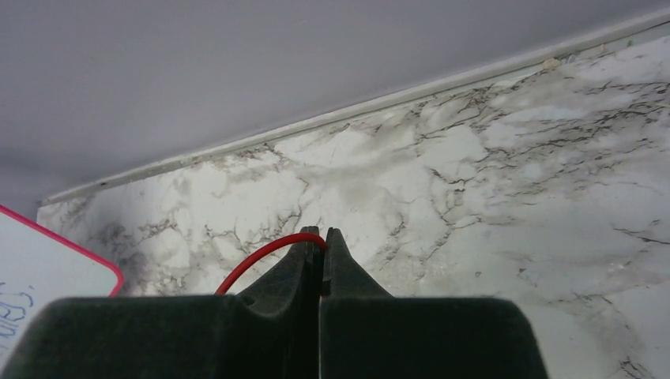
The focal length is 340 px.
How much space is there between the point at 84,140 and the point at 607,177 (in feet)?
1.630

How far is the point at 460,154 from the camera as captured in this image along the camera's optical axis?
243mm

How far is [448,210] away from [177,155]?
0.369 meters

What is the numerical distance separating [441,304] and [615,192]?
0.706 ft

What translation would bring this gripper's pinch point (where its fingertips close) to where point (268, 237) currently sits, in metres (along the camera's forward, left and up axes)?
(0.193, 0.063, -0.027)

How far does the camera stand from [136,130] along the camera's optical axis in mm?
370

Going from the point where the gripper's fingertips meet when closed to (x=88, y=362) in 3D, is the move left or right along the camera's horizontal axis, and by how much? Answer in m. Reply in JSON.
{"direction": "left", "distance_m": 0.017}

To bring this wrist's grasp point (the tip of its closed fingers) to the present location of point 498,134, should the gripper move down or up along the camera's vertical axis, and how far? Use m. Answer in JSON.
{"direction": "up", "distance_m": 0.057}

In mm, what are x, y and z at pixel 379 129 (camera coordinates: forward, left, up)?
(283, -35, 52)

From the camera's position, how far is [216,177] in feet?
1.317

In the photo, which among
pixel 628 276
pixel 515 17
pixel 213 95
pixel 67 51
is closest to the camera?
pixel 628 276

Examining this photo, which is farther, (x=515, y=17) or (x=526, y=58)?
(x=526, y=58)

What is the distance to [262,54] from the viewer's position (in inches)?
9.30

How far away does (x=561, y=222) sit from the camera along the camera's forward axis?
0.667ft

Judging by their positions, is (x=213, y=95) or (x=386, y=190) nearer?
(x=386, y=190)

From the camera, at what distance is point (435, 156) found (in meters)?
0.253

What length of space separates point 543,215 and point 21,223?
53.4 centimetres

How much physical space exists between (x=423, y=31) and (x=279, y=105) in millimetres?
150

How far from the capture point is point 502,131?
0.228 m

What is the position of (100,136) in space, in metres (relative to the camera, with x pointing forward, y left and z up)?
(0.383, 0.267, 0.063)

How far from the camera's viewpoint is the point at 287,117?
1.112 feet

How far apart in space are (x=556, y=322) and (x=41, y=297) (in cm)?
59.0

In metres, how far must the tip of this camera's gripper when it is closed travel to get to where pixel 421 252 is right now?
0.124

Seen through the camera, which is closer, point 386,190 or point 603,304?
point 603,304

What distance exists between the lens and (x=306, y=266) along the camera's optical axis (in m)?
0.097

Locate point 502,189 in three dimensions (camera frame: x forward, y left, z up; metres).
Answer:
(0.224, -0.109, 0.001)

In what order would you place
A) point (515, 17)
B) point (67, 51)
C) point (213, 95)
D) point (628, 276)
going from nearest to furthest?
point (628, 276), point (515, 17), point (67, 51), point (213, 95)
